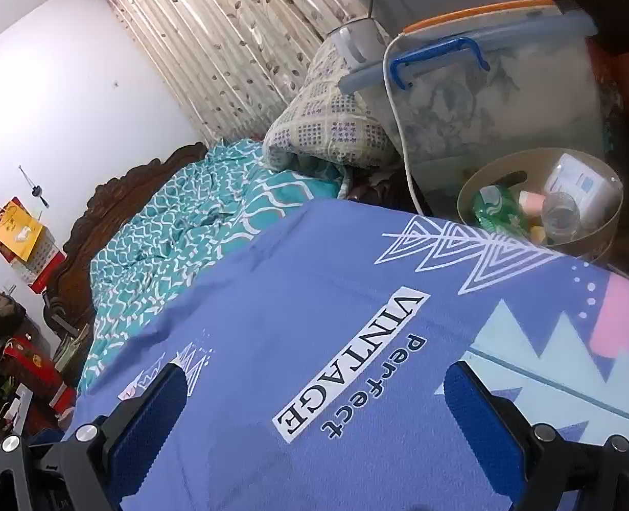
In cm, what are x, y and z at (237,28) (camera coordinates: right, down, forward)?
(-39.7, -119.5, 130.2)

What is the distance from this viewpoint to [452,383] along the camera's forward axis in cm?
10.0

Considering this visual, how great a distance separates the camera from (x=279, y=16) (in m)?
1.120

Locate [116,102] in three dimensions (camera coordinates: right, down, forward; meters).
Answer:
(-1.509, -1.212, 1.871)

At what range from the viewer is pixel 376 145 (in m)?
0.615

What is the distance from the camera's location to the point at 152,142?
2101 mm

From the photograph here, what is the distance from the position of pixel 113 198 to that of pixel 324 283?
217.3cm

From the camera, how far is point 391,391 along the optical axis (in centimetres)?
20.7

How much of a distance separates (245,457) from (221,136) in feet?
7.876

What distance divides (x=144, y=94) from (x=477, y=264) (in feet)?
8.634

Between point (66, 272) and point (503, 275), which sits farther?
point (66, 272)

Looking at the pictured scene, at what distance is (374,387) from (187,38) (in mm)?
2184

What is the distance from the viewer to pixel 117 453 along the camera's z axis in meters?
0.056

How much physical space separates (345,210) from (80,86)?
98.71 inches

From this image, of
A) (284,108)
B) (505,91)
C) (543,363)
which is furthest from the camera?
(284,108)

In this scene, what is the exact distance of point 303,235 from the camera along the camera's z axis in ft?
1.723

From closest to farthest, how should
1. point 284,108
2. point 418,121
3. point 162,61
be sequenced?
point 418,121
point 284,108
point 162,61

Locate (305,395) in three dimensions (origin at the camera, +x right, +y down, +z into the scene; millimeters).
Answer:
(-7, 117, 247)

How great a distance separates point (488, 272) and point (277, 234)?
40.6 centimetres

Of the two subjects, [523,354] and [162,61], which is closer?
[523,354]

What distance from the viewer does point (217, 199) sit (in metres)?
1.226

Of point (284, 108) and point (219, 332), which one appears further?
point (284, 108)

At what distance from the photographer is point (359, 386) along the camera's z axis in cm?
22.7
